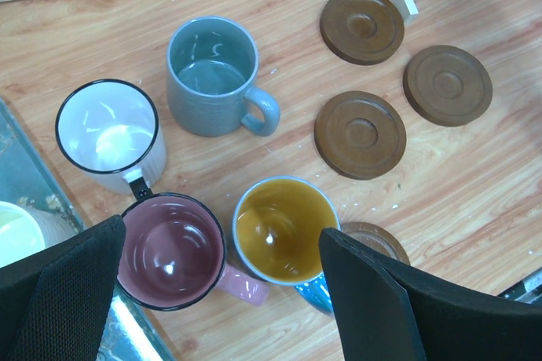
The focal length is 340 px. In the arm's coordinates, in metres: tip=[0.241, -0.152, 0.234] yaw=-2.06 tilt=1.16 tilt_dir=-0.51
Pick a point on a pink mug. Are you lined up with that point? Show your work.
Pink mug: pixel (169, 250)
Where the gripper would land if lowered straight down: (213, 254)
Gap right in the picture ≈ -0.045 m
Gap up in the picture ≈ 0.010 m
Picture right, in the arm's axes = (cos(yaw), sin(yaw)) = (cos(-2.06), sin(-2.06)) = (-0.470, -0.883)
Picture up, in the arm's axes = (-sin(yaw), cos(yaw)) = (0.883, -0.470)
Move = gap right × picture right + gap up × picture up = -0.045 × (-0.470, -0.883) + 0.010 × (0.883, -0.470) = (0.030, 0.035) m
Goal = tip + move = (0.241, -0.152) + (0.030, 0.035) = (0.271, -0.117) m
Distance to move = √(0.030² + 0.035²) = 0.046 m
Lined up (within 0.02 m)? 0.046 ≥ 0.02, so no
